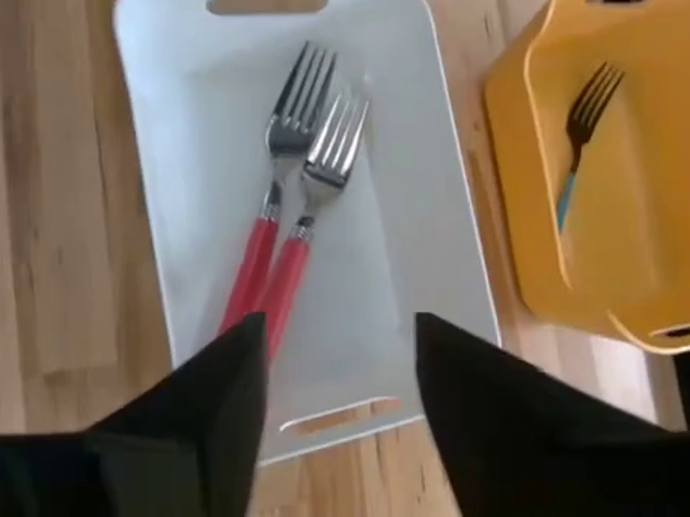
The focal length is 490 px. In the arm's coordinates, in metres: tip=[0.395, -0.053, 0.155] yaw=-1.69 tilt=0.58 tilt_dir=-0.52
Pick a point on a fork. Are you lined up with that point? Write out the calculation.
Fork: at (595, 95)
Spot straight below the gripper: (246, 331)
Gap right in the picture ≈ 0.238 m
Gap up in the picture ≈ 0.162 m
Picture right, in the arm's axes = (cos(yaw), sin(yaw)) = (cos(-1.69), sin(-1.69)) = (-0.119, -0.993)
Picture up, in the arm's axes = (-sin(yaw), cos(yaw)) = (0.993, -0.119)
Move = gap right × picture right + gap up × picture up = 0.238 × (-0.119, -0.993) + 0.162 × (0.993, -0.119) = (0.133, -0.256) m
New position = tip + move = (0.395, -0.053) + (0.133, -0.256) = (0.528, -0.309) m
Length of the move = √(0.133² + (-0.256)²) = 0.288 m
Lined up (within 0.02 m)? 0.288 ≥ 0.02, so no
